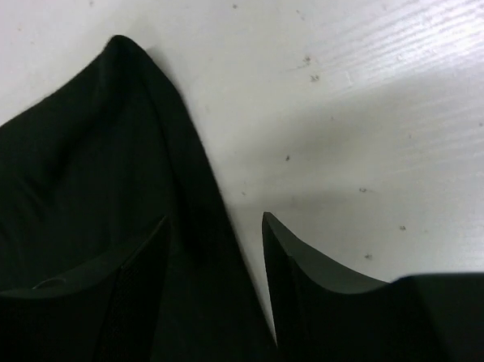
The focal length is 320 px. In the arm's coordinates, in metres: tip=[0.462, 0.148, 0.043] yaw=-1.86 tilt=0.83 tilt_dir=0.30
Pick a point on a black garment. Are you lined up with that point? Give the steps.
Black garment: at (104, 159)
Spot straight below the gripper: (236, 209)
Gap right in the image ≈ -0.084 m
Gap up in the image ≈ 0.024 m
Image right, in the arm's axes = (cos(yaw), sin(yaw)) = (cos(-1.86), sin(-1.86)) = (-0.285, -0.958)
Image up, in the arm's axes = (-sin(yaw), cos(yaw)) = (0.958, -0.285)
Move = gap right × image right + gap up × image up = -0.084 × (-0.285, -0.958) + 0.024 × (0.958, -0.285) = (0.047, 0.074) m
New position = tip + move = (0.462, 0.148) + (0.047, 0.074) = (0.509, 0.222) m
Length of the move = √(0.047² + 0.074²) = 0.088 m
Lined up (within 0.02 m)? 0.088 ≥ 0.02, so no
